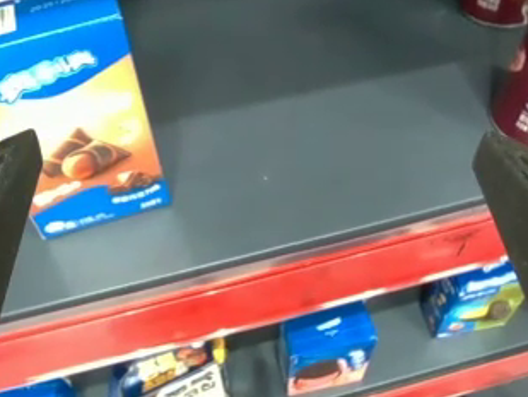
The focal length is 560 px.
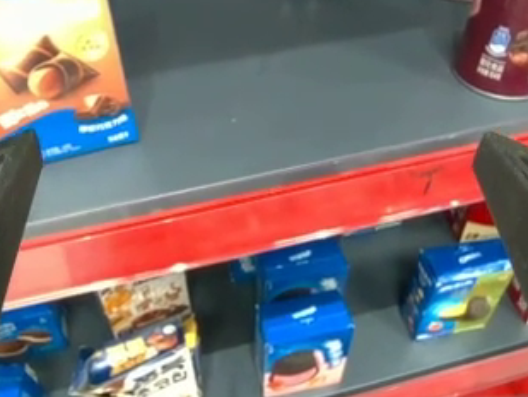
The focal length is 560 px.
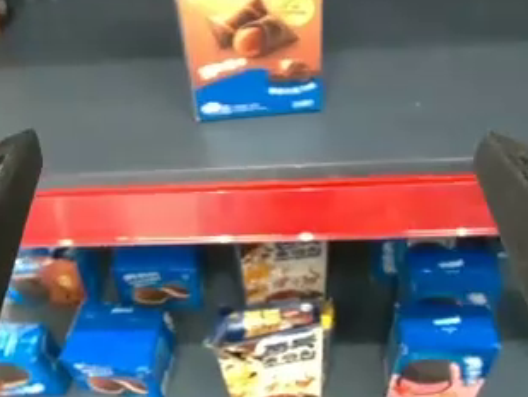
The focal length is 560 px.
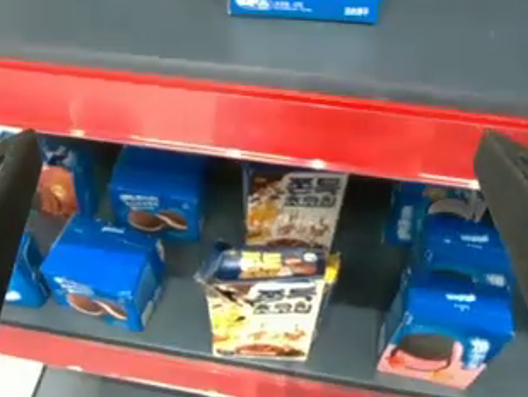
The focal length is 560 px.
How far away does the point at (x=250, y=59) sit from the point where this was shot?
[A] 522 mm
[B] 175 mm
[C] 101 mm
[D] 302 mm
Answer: [D]
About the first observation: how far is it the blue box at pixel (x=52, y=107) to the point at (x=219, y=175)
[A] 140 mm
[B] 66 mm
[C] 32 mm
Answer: [A]
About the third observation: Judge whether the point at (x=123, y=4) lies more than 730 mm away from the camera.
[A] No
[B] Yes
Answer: [A]
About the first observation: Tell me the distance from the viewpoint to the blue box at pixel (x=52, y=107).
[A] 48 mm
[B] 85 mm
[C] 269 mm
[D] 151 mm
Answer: [C]
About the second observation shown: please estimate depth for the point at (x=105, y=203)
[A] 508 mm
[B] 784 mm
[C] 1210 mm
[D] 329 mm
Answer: [D]
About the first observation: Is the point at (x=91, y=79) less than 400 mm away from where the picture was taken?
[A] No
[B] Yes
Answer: [B]
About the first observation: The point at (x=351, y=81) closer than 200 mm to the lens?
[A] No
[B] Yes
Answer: [A]
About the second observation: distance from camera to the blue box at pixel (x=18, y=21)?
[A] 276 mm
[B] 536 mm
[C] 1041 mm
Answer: [A]
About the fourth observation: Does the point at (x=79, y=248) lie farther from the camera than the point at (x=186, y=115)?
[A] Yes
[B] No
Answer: [A]
